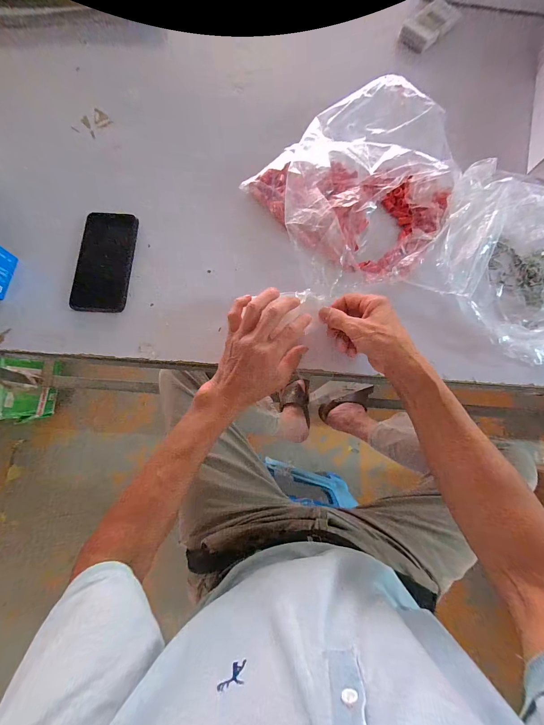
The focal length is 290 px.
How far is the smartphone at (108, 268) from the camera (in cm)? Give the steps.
Edge pixels: (112, 213), (96, 312)
Physical span parallel to the image plane ≈ 14.9 cm
Apparent span = √((112 - 96)² + (312 - 213)²) = 100 px
Depth = focal length · physical span / apparent span = 290 · 14.9 / 100 = 43.2 cm
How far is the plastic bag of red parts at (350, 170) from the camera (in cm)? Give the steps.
Edge pixels: (293, 242), (444, 113)
Physical span parallel to the image plane ≈ 29.7 cm
Apparent span = √((444 - 293)² + (242 - 113)²) = 199 px
Depth = focal length · physical span / apparent span = 290 · 29.7 / 199 = 43.3 cm
